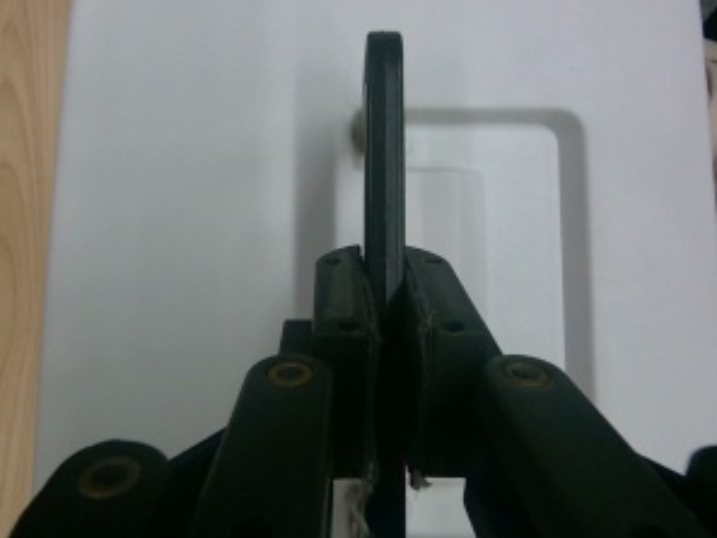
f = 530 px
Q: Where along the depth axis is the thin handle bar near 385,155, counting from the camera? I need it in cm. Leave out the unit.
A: 9.6
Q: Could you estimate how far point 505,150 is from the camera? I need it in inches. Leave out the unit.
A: 6.8
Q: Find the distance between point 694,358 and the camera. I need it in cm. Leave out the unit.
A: 17.0
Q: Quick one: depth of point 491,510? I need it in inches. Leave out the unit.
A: 2.7
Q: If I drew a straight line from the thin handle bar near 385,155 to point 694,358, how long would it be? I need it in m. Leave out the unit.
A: 0.134
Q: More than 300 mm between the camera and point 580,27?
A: No
